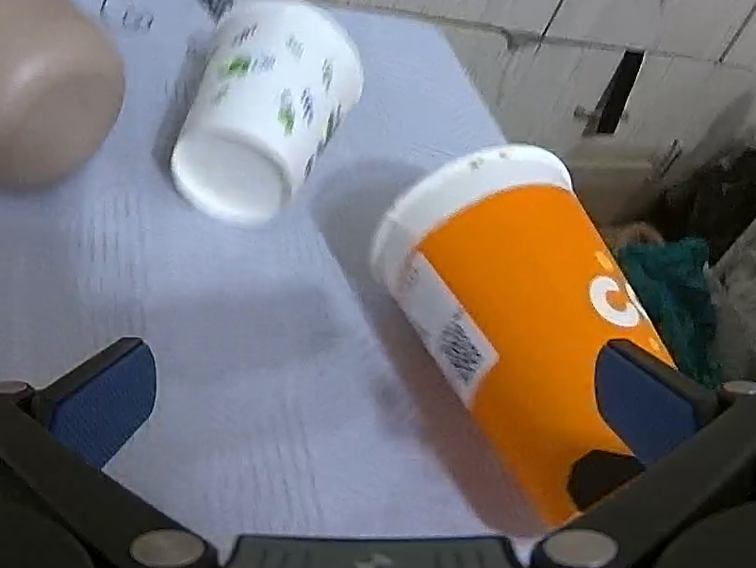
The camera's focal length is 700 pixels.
In a 1x2 grid whose cells are indexed by decreasing x, which cell contains the brown tumbler, column 0 or column 1?

Column 1.

An arrow drawn on the photo from the leaf-printed white cup to the brown tumbler points which way horizontally, left or right?

Left.

